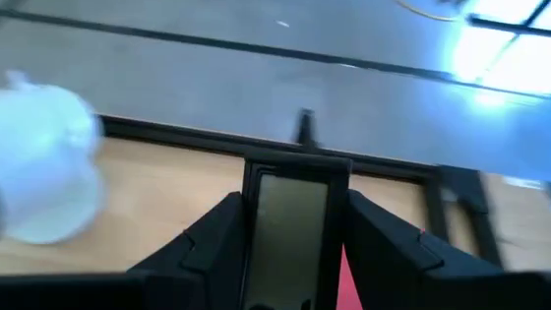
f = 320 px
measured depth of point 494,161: 158.3 cm.
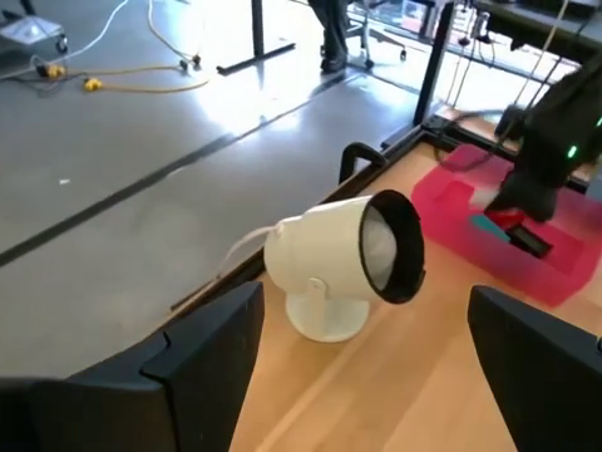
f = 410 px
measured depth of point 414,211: 41.0 cm.
